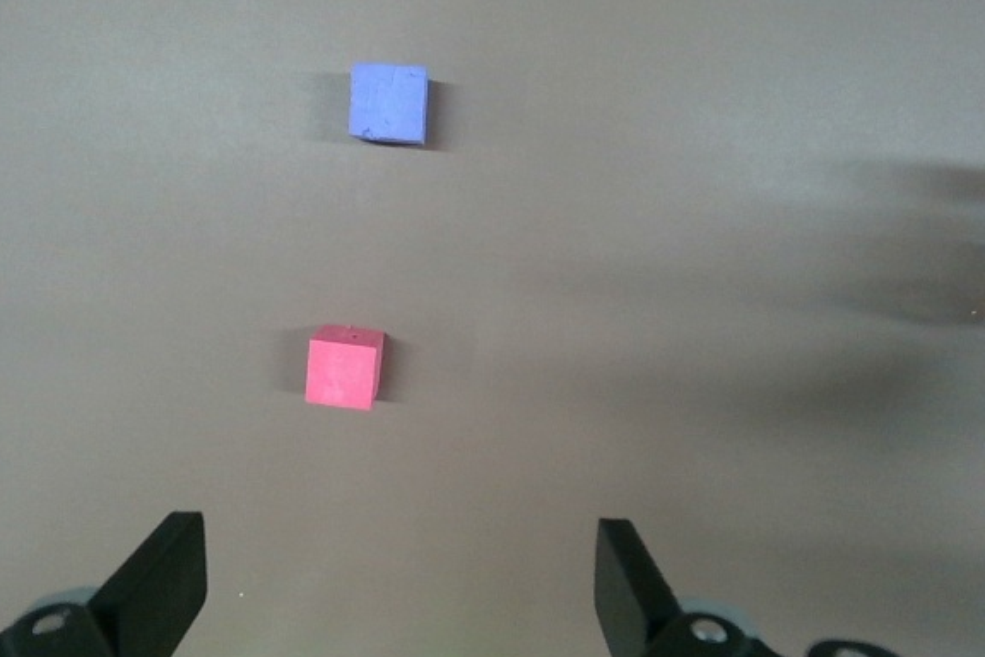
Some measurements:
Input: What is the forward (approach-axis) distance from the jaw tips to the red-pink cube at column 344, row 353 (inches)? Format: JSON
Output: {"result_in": 16.4}
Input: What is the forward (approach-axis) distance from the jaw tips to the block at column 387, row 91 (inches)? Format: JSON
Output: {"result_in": 15.6}
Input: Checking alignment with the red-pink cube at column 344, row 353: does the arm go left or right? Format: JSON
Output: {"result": "left"}
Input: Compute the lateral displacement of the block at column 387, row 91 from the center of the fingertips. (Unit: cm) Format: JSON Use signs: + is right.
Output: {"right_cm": -3.6}
